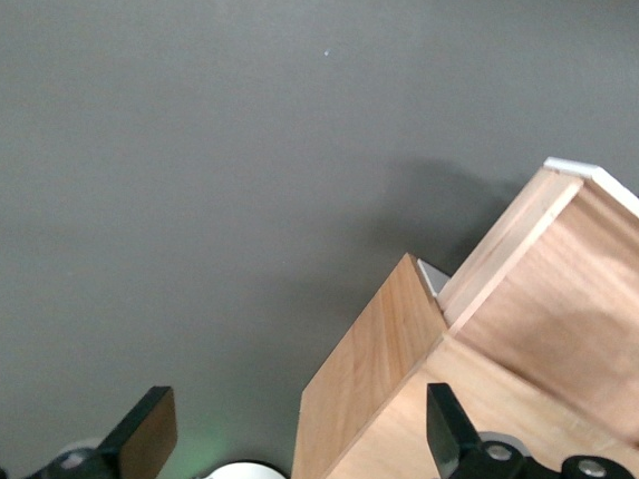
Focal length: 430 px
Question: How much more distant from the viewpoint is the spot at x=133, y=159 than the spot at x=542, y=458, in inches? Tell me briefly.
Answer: Something like 5.9 inches.

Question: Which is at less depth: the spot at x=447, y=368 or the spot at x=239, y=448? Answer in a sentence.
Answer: That would be the spot at x=447, y=368.

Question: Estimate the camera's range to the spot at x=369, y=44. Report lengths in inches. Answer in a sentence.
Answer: I'd estimate 18.6 inches.

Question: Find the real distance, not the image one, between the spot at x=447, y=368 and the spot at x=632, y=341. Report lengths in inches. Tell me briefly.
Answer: ~9.2 inches

